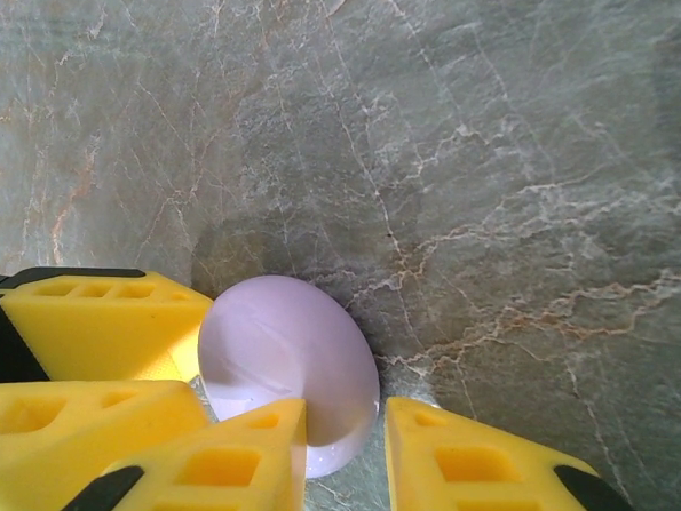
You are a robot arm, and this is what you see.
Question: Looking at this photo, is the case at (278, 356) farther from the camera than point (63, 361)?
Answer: No

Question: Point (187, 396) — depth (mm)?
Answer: I'd say 94 millimetres.

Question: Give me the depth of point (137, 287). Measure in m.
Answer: Looks like 0.138 metres.

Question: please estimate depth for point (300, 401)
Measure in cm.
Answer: I'd say 8.7 centimetres.

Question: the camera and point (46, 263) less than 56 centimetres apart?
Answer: Yes

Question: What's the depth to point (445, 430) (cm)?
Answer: It's roughly 7.4 centimetres from the lens.

